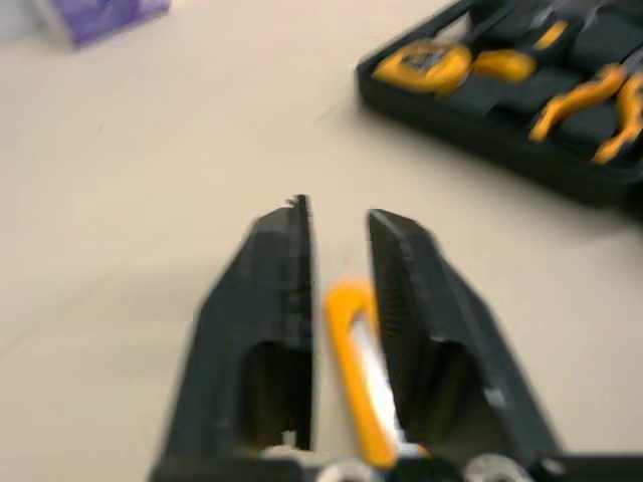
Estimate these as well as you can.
**Question:** The spot at pixel column 446, row 269 and the spot at pixel column 542, row 62: how much farther off is the second one? Measure in centimetres. Answer in a sentence.
**Answer:** Relative to the spot at pixel column 446, row 269, the spot at pixel column 542, row 62 is further back by 25.1 centimetres.

**Question:** Tell me the distance from the viewpoint to the spot at pixel column 303, row 217. Measure in centimetres. Answer in a sentence.
**Answer:** In camera coordinates, the spot at pixel column 303, row 217 has a depth of 8.5 centimetres.

**Question:** Which one is more in the foreground, the spot at pixel column 536, row 75 or the spot at pixel column 445, row 286? Answer in a sentence.
**Answer:** Of the two, the spot at pixel column 536, row 75 and the spot at pixel column 445, row 286, the one nearest the camera is the spot at pixel column 445, row 286.

**Question:** Tell me how far into the scene the spot at pixel column 536, row 405 sits, measured from the camera. Measure in centimetres. Answer in a sentence.
**Answer:** The spot at pixel column 536, row 405 lies at roughly 6.0 centimetres from the camera.

**Question:** How much is the distance from the spot at pixel column 542, row 62 to the spot at pixel column 536, row 75? Measure in centimetres. Answer in a sentence.
**Answer:** The spot at pixel column 536, row 75 lies at a distance from the spot at pixel column 542, row 62 of about 2.3 centimetres.

**Question:** Give me the range from the camera to the spot at pixel column 420, row 255. Measure in centimetres. Answer in a sentence.
**Answer:** The camera sees the spot at pixel column 420, row 255 at a depth of 7.1 centimetres.

**Question:** Tell me the distance between the spot at pixel column 303, row 217 and the spot at pixel column 536, row 405. Measure in centimetres. Answer in a sentence.
**Answer:** The Euclidean distance from the spot at pixel column 303, row 217 to the spot at pixel column 536, row 405 measures 5.4 centimetres.

